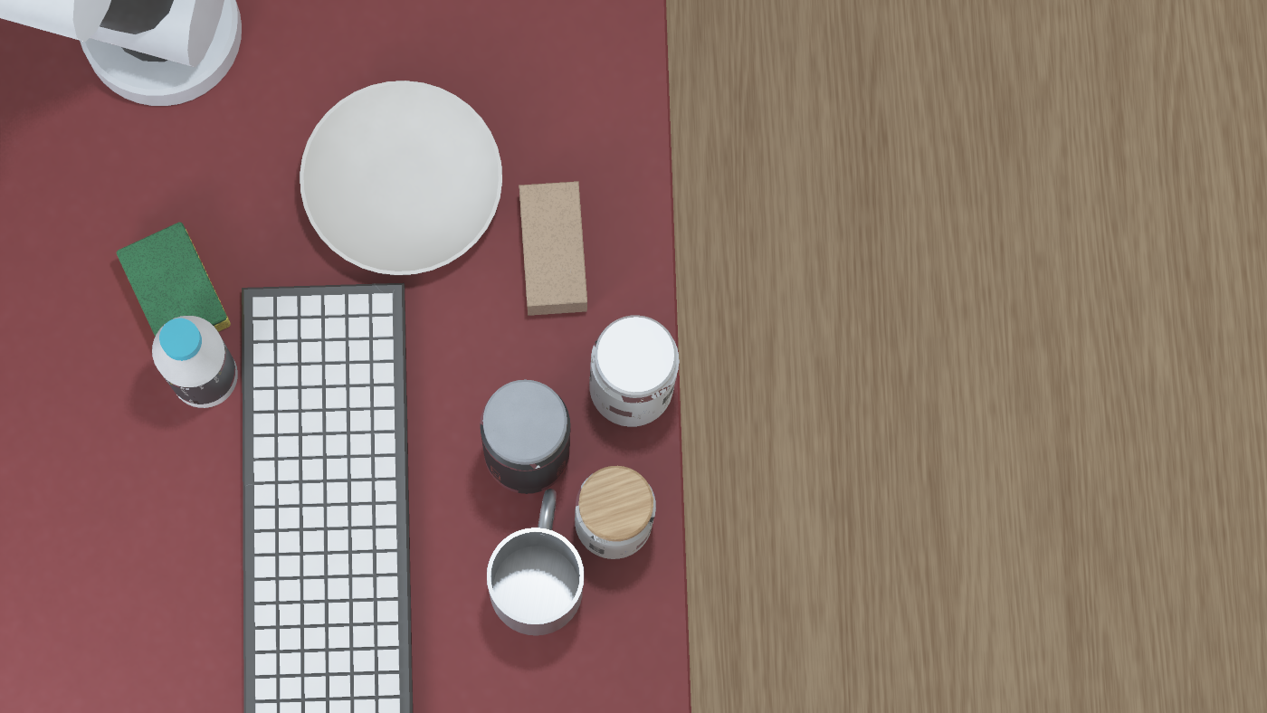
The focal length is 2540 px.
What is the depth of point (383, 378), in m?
2.02
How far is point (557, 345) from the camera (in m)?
2.05
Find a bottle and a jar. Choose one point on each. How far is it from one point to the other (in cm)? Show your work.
Bottle: at (195, 361), depth ~ 191.7 cm
Jar: at (633, 370), depth ~ 191.9 cm
Gap across the image ~ 33.1 cm
Depth gap = 191.9 - 191.7 = 0.2 cm
Total distance = sqrt(gap across the image**2 + depth gap**2) = sqrt(33.1**2 + 0.2**2) = 33.1 cm
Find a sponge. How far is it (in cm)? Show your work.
Location: (171, 279)
Edges: (140, 303), (206, 273)
Span in pixels = sqrt((206 - 140)**2 + (303 - 273)**2) = 72 px
True span ~ 5.7 cm
Distance = focal length * true span / span in pixels = 2540 * 5.7 / 72 = 201.1 cm
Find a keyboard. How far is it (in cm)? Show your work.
Location: (326, 500)
Edges: (242, 498), (408, 498)
Span in pixels = 408 - 242 = 166 px
True span ~ 13.0 cm
Distance = focal length * true span / span in pixels = 2540 * 13.0 / 166 = 198.9 cm
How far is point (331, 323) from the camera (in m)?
2.03
